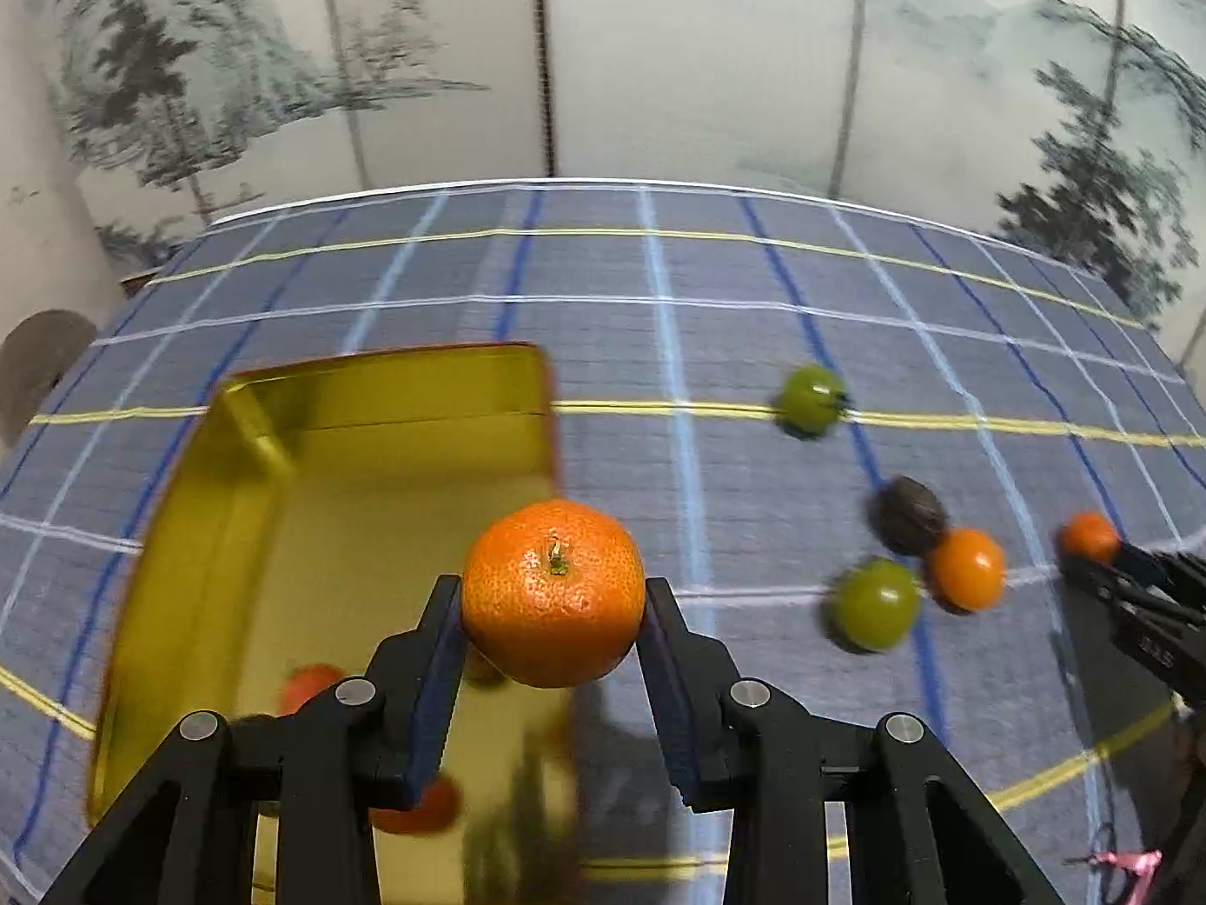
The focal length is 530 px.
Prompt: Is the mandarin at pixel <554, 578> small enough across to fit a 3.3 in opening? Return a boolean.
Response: True

